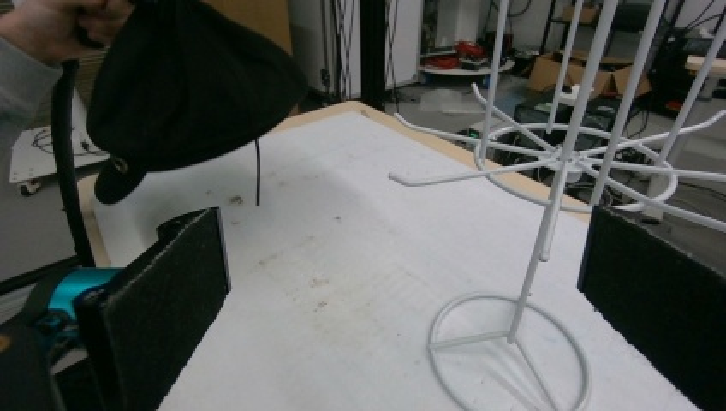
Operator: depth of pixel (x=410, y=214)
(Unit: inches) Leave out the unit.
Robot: 19.7
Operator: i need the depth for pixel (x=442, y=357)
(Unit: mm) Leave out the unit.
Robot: 328
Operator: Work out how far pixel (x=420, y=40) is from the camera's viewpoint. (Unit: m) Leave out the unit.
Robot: 2.776
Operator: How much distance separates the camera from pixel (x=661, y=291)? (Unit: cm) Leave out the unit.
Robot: 6.5
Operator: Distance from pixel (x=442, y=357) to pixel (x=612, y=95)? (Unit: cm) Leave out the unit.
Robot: 218.8
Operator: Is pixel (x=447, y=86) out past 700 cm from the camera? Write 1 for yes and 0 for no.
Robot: 0
